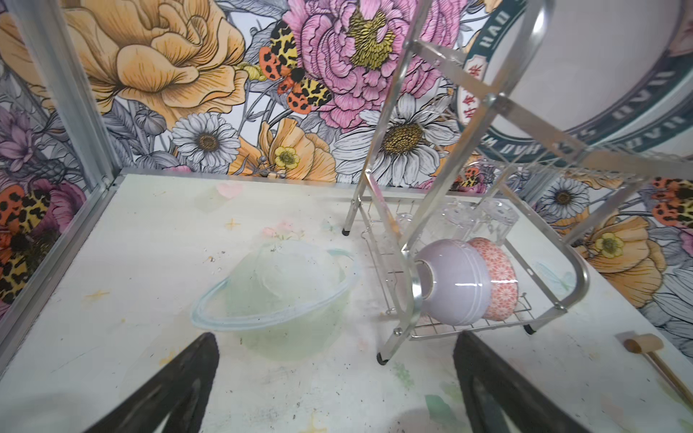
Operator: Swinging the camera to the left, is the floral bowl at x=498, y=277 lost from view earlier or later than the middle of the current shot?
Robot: earlier
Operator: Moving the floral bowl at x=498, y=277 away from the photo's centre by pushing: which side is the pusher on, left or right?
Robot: left
